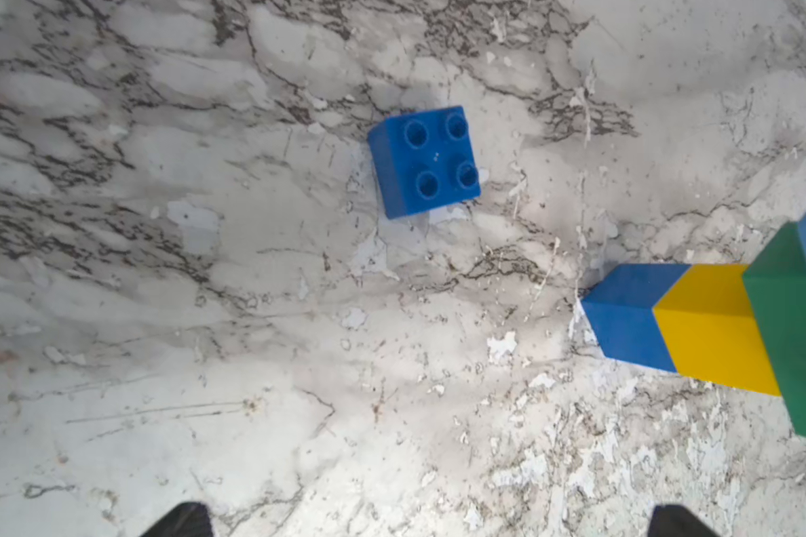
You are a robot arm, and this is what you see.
1. Which way and how far, horizontally and vertically, to line the fingers up with the dark blue brick located at (422,152)? Answer in a sentence.
To aim the arm at the dark blue brick located at (422,152), jog it 1 mm left and 49 mm up.
2. How much more forward travel do the fingers need to be level with the dark blue brick located at (422,152)? Answer in a sentence.
The along-axis distance from the fingertips to the dark blue brick located at (422,152) works out to 97 mm.
